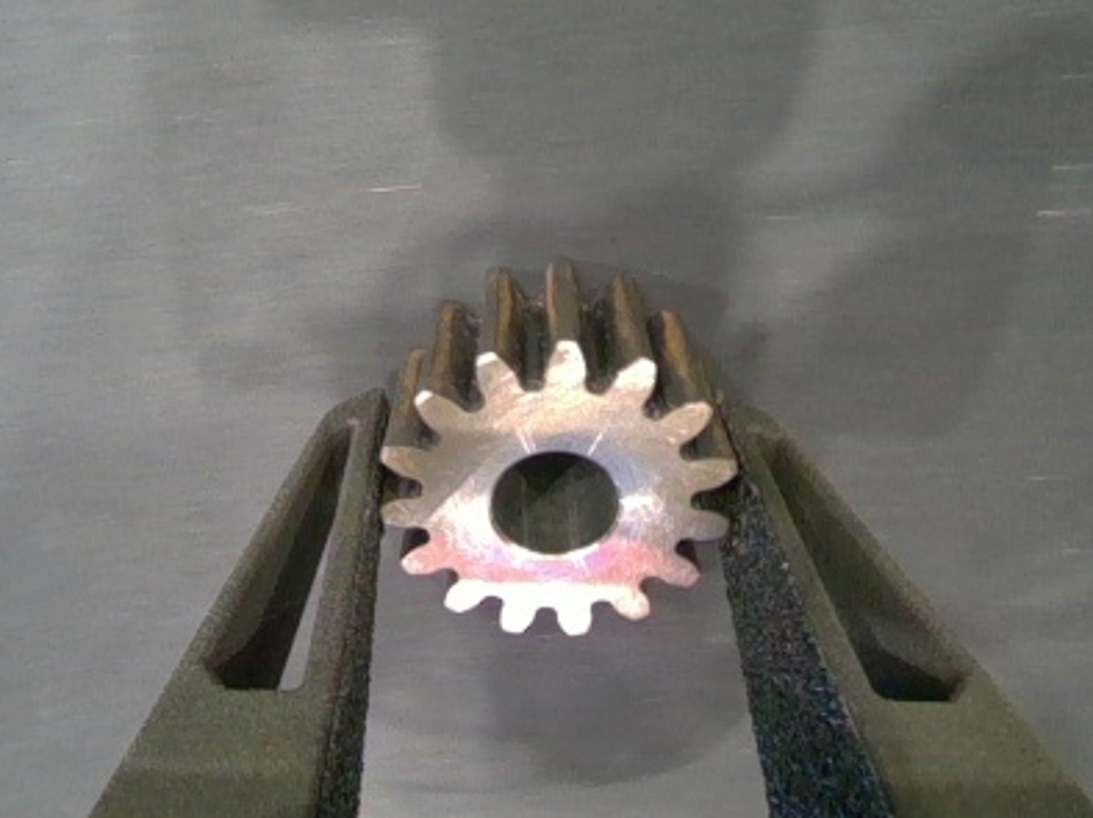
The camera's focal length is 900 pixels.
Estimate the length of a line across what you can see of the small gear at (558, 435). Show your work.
True size ≈ 4.7 cm
Edges: (558, 264), (558, 622)
Size in pixels = 622 - 264 = 358 px
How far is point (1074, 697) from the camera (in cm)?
14.7
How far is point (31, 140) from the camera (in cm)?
10.9
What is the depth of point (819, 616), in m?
0.083
